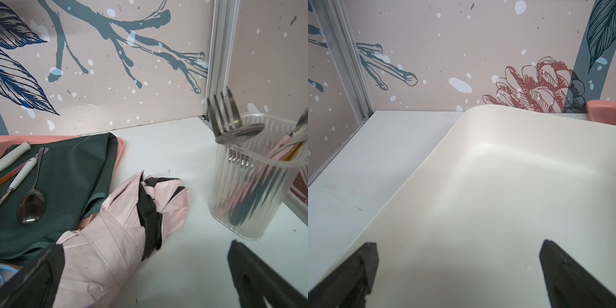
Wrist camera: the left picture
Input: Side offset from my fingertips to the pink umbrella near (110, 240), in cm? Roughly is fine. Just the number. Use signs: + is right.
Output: -3
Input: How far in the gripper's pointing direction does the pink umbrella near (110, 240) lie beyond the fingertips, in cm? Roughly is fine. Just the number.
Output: 5
